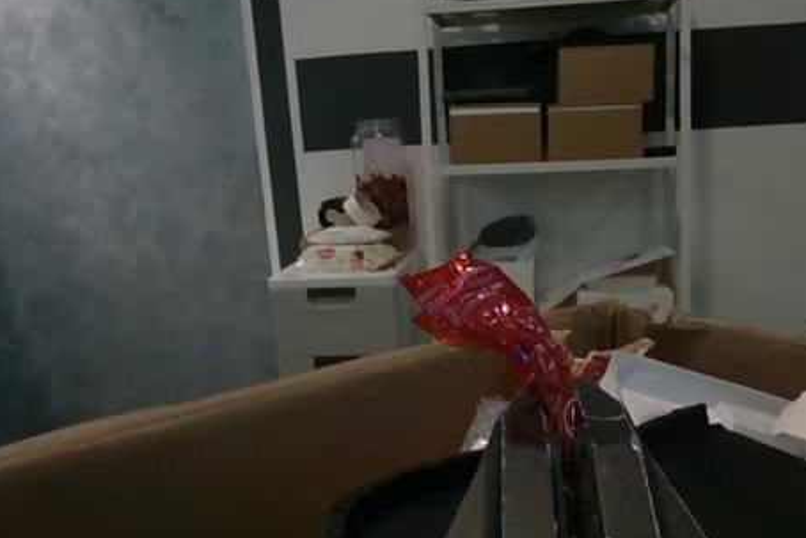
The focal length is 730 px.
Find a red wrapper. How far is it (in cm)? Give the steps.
Position in the image: (494, 316)
Edge pixels: (424, 270), (574, 387)
Apparent size = sqrt((574 - 424)^2 + (387 - 270)^2) = 190 px
True size ≈ 2.5 cm
Distance from the camera = focal length * true size / apparent size = 730 * 2.5 / 190 = 9.6 cm
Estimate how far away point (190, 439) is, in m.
0.30
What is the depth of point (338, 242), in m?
1.48
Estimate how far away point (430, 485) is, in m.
0.18
